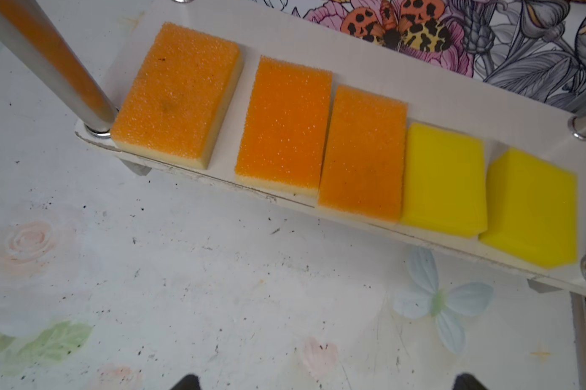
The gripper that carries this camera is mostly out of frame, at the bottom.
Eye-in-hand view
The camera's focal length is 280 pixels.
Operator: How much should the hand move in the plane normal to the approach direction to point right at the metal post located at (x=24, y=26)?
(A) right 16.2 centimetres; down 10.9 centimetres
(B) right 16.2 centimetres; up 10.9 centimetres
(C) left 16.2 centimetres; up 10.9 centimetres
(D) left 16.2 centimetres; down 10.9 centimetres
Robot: (C) left 16.2 centimetres; up 10.9 centimetres
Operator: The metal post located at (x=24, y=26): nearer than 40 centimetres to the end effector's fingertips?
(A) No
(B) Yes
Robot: (B) Yes
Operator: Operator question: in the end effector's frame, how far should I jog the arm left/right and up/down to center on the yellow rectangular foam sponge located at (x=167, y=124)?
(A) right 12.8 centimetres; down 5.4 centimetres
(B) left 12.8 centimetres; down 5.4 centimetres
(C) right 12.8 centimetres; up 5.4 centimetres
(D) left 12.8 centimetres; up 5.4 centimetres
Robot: (D) left 12.8 centimetres; up 5.4 centimetres
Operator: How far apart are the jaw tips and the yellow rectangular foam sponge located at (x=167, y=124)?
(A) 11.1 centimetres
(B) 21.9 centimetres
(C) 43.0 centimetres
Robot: (B) 21.9 centimetres
